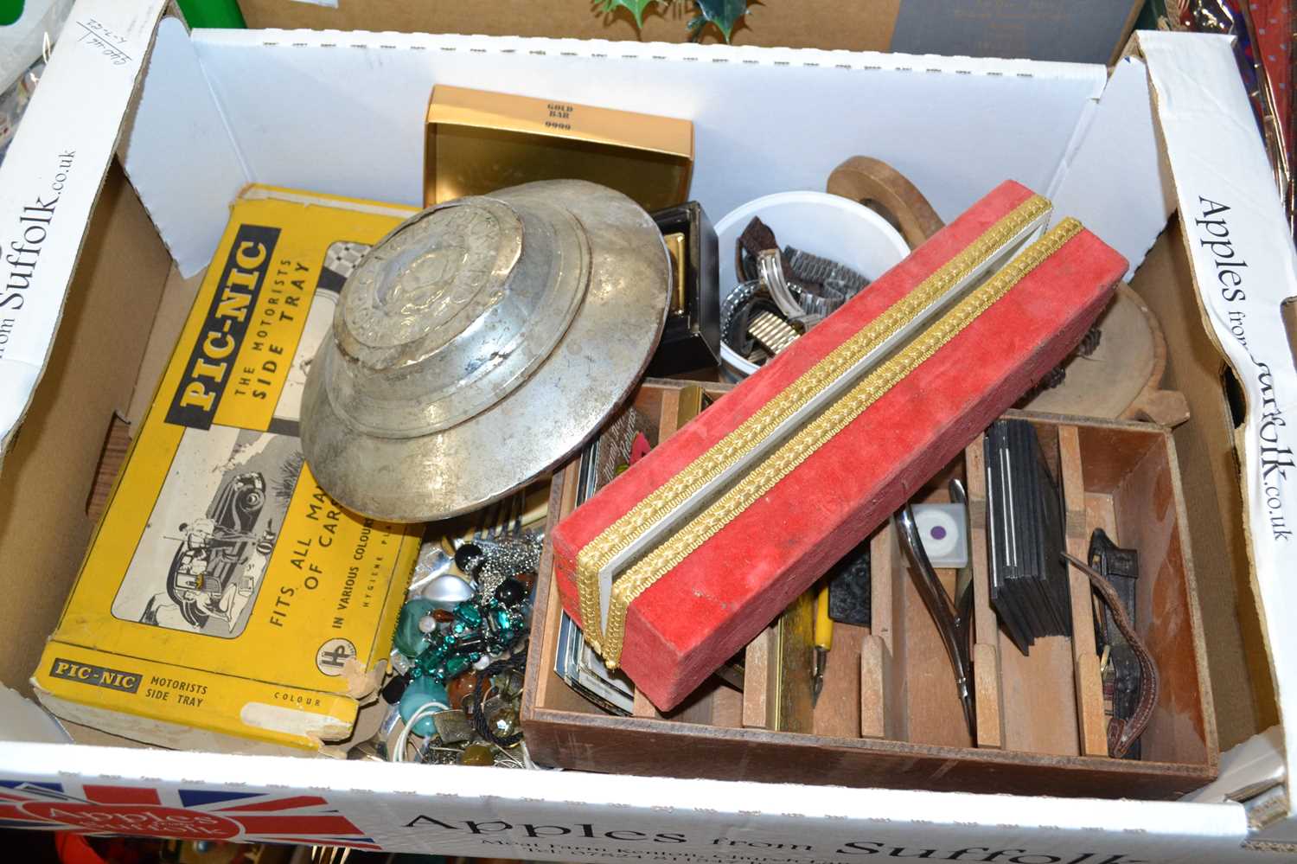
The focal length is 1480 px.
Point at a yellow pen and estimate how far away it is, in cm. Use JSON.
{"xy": [821, 635], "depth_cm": 61.4}
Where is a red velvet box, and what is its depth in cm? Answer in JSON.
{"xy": [843, 458], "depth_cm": 54.3}
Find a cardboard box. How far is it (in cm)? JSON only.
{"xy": [238, 516], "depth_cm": 65.2}
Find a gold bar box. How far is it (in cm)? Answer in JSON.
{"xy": [550, 147], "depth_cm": 68.1}
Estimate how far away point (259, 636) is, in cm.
62.3
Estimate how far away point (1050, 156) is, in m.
0.703
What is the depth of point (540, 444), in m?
0.563
